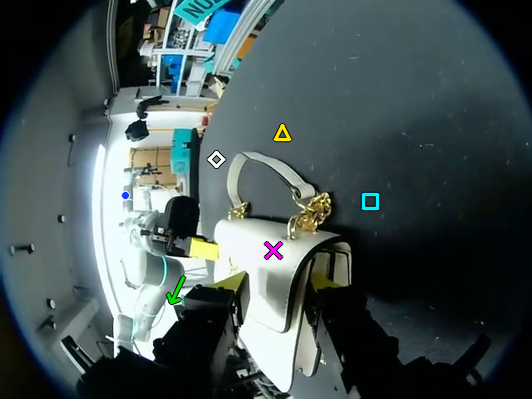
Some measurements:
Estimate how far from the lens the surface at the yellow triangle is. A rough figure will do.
It's roughly 0.17m from the lens.
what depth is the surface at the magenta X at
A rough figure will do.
The surface at the magenta X sits about 0.12m away.
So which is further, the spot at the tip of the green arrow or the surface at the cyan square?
It would be the spot at the tip of the green arrow.
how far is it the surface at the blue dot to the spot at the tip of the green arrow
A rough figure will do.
Roughly 2.31m.
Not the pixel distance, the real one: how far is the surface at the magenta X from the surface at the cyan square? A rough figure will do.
It comes to 0.07m.
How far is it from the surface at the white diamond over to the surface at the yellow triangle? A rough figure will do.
About 0.30m, straight-line.
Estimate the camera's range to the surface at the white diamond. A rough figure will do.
Around 0.42m.
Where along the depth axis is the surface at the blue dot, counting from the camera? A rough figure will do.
It's about 0.95m away.
